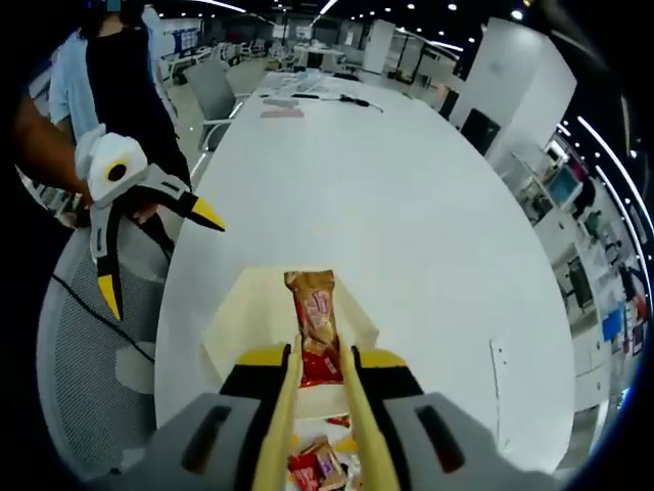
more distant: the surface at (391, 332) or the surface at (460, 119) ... The surface at (460, 119)
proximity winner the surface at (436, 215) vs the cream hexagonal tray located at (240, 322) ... The cream hexagonal tray located at (240, 322)
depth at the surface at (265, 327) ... 26.4 centimetres
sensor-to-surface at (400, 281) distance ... 34.1 centimetres
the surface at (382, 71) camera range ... 439.9 centimetres
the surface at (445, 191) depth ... 52.2 centimetres
